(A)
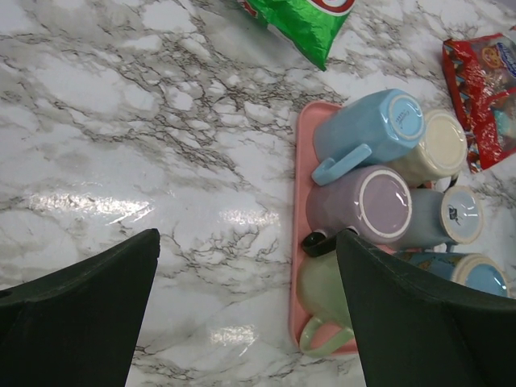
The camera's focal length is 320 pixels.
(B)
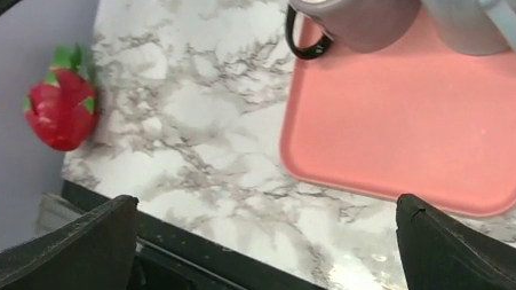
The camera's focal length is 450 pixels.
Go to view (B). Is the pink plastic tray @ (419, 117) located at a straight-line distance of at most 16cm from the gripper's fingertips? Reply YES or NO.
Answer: NO
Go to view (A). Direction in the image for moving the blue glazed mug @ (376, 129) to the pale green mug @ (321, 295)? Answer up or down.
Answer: down
